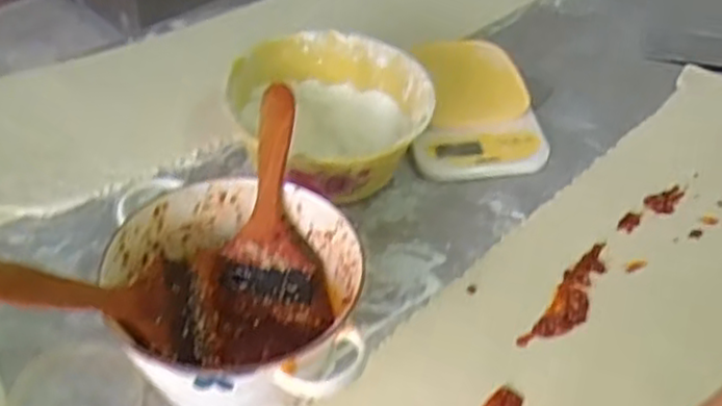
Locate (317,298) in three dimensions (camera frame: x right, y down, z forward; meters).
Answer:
(-0.036, 0.079, 0.637)

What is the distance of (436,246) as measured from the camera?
73.6 cm

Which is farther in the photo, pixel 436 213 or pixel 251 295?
pixel 436 213

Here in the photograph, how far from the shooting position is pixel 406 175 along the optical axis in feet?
2.643

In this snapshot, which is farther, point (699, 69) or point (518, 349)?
point (699, 69)

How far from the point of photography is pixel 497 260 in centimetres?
72.1

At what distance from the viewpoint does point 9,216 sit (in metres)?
0.731

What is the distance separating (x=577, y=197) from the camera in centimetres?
77.9

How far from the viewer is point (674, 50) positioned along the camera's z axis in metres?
1.021

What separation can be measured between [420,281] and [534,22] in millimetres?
502

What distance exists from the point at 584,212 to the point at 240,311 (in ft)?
1.182

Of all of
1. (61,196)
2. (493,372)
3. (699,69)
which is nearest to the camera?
(493,372)

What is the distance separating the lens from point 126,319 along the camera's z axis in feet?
1.797

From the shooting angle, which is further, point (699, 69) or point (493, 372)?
point (699, 69)

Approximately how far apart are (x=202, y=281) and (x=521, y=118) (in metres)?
0.415

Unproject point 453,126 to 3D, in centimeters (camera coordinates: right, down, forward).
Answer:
(10.2, -8.5, 84.7)

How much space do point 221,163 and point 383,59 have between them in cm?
20.5

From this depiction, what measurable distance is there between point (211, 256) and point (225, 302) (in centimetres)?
4.1

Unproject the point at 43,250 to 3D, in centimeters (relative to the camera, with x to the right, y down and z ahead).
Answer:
(-29.5, 4.4, 70.8)

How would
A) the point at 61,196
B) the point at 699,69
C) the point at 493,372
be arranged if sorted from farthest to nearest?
1. the point at 699,69
2. the point at 61,196
3. the point at 493,372

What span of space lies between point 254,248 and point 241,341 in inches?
3.05

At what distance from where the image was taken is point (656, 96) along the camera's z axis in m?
0.961

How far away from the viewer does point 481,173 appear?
809 mm
